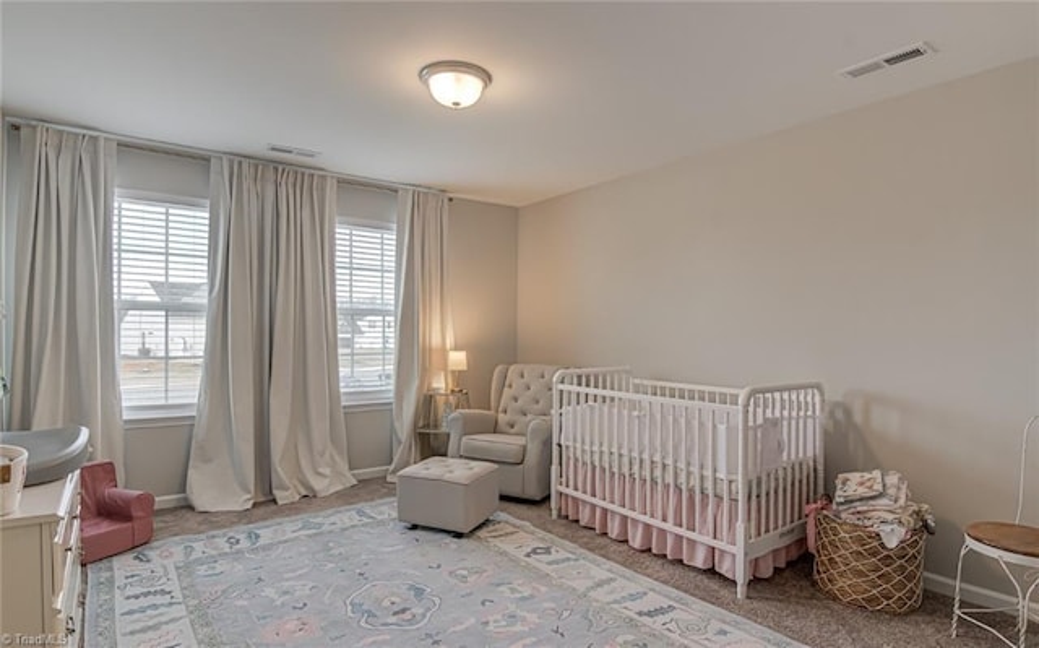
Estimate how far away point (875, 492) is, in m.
2.764
